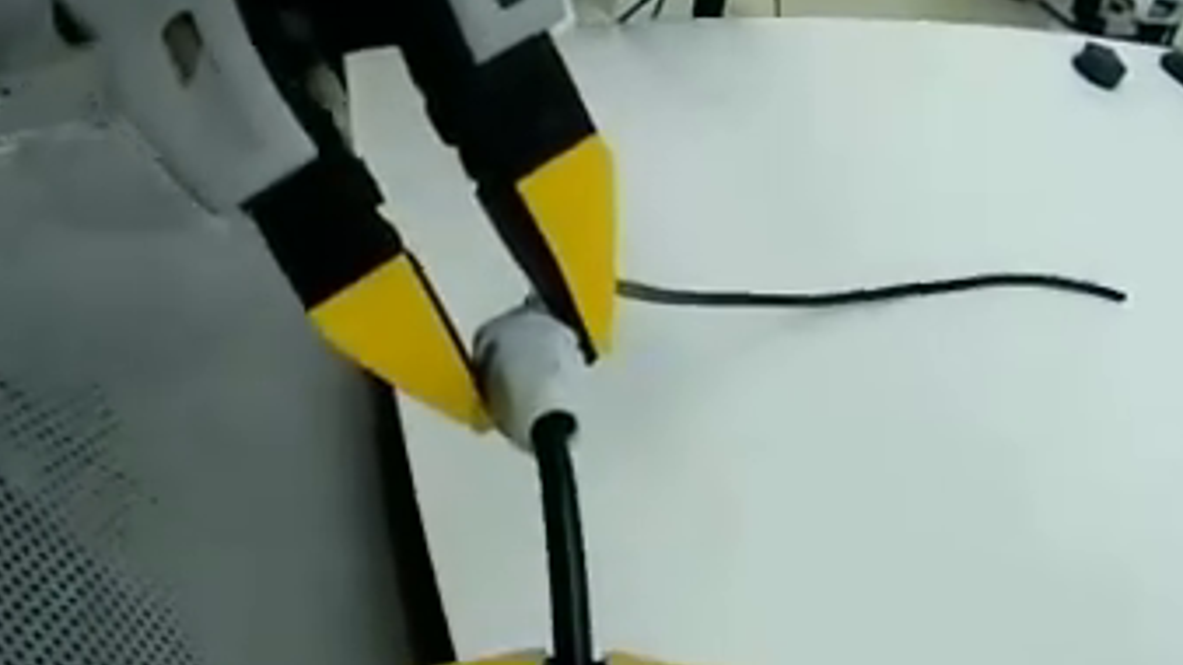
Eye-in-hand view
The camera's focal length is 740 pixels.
[request] Say the depth of the gland.
[A] 72 mm
[B] 273 mm
[C] 140 mm
[reply] [C] 140 mm
[request] The gland — how wide is it in reality?
[A] 20 mm
[B] 40 mm
[reply] [A] 20 mm
